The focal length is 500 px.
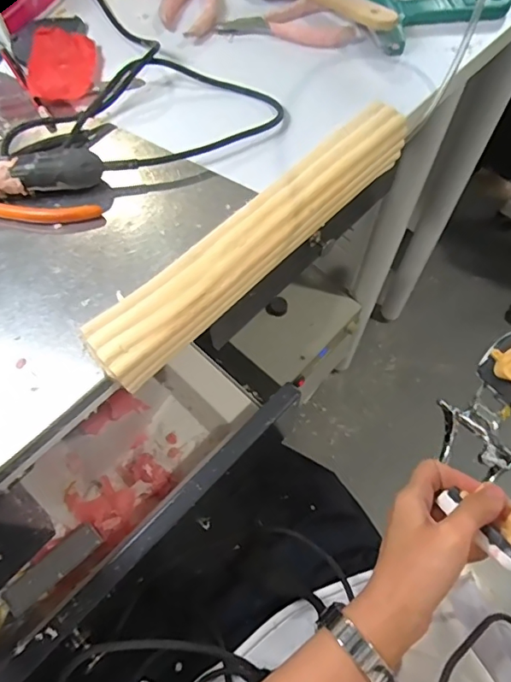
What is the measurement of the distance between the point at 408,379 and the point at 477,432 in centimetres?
80.3

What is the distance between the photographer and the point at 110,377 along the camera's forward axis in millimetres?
327

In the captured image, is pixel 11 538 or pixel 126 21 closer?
pixel 11 538

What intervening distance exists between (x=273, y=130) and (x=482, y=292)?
1001 millimetres

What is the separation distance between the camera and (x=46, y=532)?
1.068 feet

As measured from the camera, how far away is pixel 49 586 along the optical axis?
406 mm

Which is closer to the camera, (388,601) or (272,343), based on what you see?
(388,601)

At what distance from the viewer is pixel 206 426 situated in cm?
48.3

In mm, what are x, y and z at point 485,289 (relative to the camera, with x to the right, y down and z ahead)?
(577, -129, 1255)

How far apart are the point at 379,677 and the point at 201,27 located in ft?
1.762

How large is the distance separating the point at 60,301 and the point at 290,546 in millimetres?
283

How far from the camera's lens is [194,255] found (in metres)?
0.352

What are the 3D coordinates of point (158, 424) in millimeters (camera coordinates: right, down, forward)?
(-93, 80, 479)

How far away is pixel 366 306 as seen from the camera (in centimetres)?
89.1

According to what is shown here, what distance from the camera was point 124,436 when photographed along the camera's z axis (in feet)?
1.540

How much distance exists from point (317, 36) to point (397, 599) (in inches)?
17.91

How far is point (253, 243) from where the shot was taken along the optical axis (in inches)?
14.33

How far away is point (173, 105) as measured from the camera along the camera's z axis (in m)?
0.430

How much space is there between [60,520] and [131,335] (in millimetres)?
216

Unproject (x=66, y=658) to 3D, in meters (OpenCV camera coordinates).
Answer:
(-0.138, 0.231, 0.365)

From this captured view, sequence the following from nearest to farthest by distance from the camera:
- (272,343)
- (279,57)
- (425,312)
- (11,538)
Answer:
(11,538) → (279,57) → (272,343) → (425,312)

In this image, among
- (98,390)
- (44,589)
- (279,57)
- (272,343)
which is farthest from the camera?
(272,343)

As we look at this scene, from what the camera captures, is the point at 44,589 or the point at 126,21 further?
the point at 126,21
